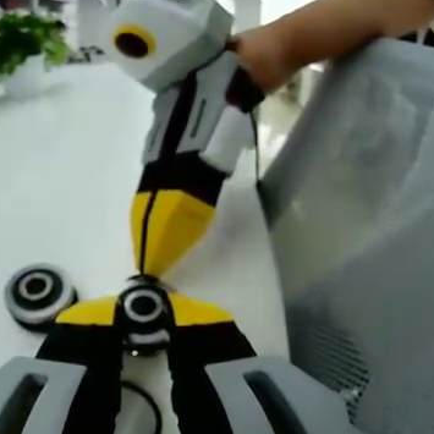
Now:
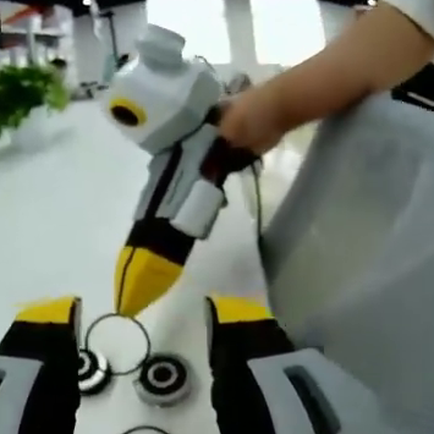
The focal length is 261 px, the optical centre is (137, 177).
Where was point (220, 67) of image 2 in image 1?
hidden
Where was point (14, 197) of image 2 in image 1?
[0, 136]
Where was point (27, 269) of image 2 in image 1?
[2, 197]
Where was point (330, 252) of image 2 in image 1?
[333, 196]
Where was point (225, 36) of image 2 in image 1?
hidden
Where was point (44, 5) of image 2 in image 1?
out of view
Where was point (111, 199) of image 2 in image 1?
[100, 140]
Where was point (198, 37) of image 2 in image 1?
hidden
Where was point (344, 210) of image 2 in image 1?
[348, 153]
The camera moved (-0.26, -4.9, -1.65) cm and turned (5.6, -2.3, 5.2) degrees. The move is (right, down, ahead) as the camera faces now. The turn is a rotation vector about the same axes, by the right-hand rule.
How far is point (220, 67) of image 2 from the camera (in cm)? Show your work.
Match in image 1: hidden, so can't triangulate
Depth ≈ 445.9 cm
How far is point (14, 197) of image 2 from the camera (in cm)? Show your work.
Match in image 1: (0, 136)
Lens distortion: too large to triangulate
Depth ≈ 47.1 cm
